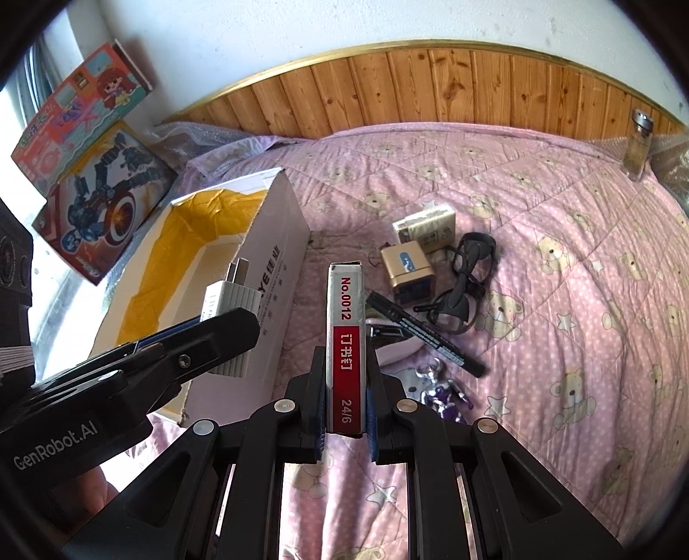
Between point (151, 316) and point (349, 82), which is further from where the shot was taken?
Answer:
Point (349, 82).
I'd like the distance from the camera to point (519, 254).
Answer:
11.2 inches.
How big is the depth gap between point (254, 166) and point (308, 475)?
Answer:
16.3 inches.
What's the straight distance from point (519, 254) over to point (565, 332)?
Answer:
4.6 inches.
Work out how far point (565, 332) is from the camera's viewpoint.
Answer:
8.4 inches.
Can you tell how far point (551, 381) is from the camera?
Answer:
7.5 inches.
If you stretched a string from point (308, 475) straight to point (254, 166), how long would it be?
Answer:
26.4 inches.
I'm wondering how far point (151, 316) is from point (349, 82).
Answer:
24.8 inches.
